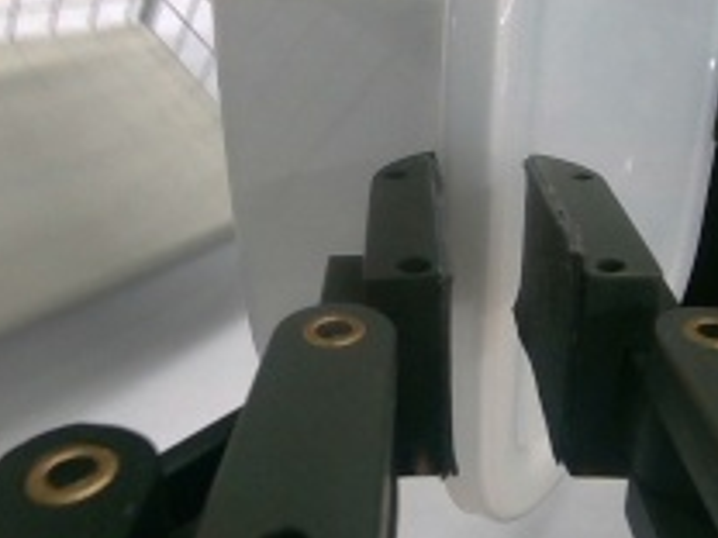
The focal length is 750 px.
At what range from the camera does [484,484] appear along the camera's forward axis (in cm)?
14.3

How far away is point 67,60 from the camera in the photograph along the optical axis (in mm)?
426

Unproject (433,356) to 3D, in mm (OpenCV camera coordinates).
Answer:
(8, 9, 81)

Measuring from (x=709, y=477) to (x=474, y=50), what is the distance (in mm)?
69

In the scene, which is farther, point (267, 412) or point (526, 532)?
point (526, 532)

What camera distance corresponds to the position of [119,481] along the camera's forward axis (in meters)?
0.06

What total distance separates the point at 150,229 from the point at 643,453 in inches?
13.20

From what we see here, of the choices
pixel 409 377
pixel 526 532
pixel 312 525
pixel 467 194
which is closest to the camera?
pixel 312 525

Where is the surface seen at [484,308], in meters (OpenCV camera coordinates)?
(0.021, 0.007, 0.126)

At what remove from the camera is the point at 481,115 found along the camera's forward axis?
110mm

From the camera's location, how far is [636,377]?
0.08m

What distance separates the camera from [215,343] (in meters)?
0.38

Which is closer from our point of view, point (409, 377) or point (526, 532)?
point (409, 377)

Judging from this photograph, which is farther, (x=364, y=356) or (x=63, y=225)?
(x=63, y=225)

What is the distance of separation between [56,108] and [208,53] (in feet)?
0.37

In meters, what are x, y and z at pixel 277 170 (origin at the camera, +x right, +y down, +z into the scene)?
(-0.016, -0.020, 0.154)

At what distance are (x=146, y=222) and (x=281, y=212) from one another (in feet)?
0.80

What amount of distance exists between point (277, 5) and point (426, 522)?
0.29m

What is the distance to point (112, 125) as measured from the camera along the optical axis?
1.351 ft

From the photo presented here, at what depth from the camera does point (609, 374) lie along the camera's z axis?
0.266ft

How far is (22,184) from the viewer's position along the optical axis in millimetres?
365

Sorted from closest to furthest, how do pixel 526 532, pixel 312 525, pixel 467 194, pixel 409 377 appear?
pixel 312 525
pixel 409 377
pixel 467 194
pixel 526 532

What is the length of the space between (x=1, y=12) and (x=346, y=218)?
1.186 ft
